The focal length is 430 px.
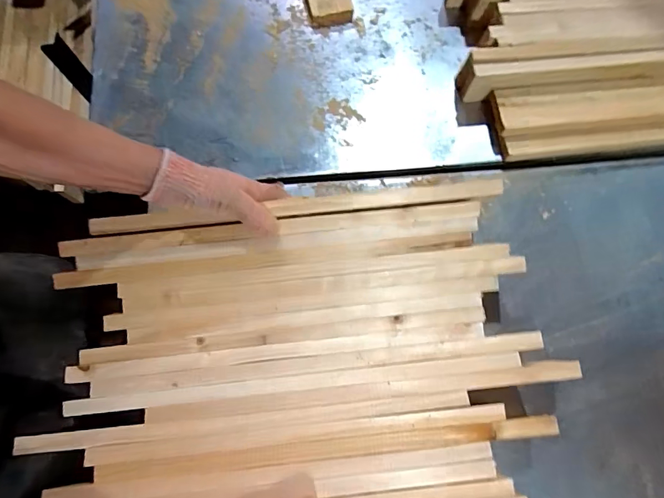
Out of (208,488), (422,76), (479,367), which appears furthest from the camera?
(422,76)

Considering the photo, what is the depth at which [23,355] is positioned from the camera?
2.307 feet

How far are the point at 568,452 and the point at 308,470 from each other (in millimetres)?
333

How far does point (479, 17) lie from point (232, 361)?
630 millimetres

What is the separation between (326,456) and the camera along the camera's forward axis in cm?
46.4

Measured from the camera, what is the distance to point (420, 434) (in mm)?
474

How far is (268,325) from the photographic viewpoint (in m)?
0.503

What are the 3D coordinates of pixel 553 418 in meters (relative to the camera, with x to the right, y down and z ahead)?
(0.252, 0.193, 0.484)

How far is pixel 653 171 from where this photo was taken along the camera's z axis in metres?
0.636

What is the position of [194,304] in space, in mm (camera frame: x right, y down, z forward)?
(-161, 65, 500)

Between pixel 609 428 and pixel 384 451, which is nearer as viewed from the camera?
pixel 384 451

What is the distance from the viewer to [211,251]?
497 mm

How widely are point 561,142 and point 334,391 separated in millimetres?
482

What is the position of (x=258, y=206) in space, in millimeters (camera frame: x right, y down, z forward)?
(-84, -49, 481)

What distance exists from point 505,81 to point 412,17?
7.72 inches

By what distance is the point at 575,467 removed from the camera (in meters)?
0.531

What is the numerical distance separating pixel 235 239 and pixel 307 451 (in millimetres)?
250

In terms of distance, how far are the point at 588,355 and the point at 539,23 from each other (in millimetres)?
472

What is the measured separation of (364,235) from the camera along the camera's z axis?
0.510 m

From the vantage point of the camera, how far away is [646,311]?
1.924 ft

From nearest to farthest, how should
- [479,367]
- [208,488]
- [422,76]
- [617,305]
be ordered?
[208,488] < [479,367] < [617,305] < [422,76]

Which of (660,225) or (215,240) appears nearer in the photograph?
(215,240)
